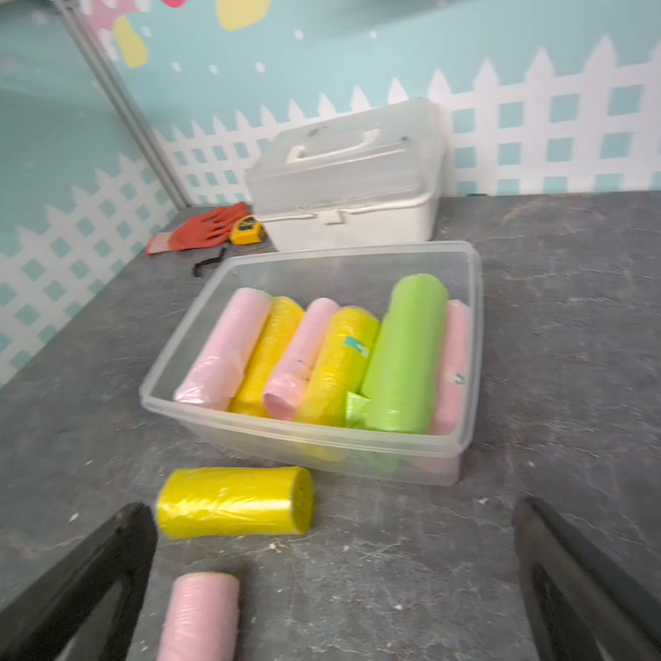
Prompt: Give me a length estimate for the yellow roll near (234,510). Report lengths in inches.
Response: That's around 5.4in.

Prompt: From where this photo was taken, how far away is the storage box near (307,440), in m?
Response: It's about 0.273m away.

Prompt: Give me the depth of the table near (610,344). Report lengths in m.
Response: The camera is 0.341m from the table near (610,344).

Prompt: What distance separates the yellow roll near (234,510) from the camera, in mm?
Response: Estimated at 302mm.

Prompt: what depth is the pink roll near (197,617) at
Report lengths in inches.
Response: About 10.3in from the camera.

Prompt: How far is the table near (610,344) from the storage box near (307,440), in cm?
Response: Around 29.1cm, point to point.

